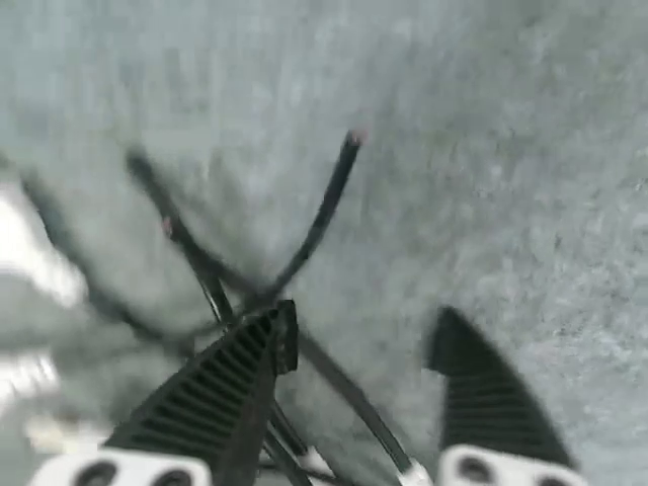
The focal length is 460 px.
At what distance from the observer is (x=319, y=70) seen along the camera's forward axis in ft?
0.461

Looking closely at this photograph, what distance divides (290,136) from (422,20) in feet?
0.176

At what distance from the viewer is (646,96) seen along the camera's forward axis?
5.46 inches

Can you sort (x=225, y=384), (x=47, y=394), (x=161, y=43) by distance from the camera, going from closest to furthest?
(x=225, y=384)
(x=161, y=43)
(x=47, y=394)

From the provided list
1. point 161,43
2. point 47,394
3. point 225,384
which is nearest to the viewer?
point 225,384

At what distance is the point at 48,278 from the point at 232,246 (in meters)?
0.058

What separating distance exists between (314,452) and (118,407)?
75mm

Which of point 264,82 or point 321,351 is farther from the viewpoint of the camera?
point 321,351

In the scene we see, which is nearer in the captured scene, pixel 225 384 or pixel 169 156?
pixel 225 384

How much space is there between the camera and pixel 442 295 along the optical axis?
16.6 cm

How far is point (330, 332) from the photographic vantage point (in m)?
0.167

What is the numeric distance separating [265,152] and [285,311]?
5.3cm

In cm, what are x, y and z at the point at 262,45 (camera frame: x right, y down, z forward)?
(-1.7, -5.8, 13.7)

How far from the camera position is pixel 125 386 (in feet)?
0.541

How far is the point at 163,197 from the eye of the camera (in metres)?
0.147

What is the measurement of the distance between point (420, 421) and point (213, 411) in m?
0.117

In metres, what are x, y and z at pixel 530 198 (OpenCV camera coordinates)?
(0.070, -0.013, 0.153)

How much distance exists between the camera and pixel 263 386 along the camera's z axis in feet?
0.347

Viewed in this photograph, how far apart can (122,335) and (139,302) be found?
14mm

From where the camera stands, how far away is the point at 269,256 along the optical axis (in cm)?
15.6

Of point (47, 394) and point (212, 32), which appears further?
point (47, 394)

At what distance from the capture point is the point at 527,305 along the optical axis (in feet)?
0.544

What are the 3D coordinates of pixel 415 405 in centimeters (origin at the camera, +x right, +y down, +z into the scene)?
(3.7, 6.5, 17.9)
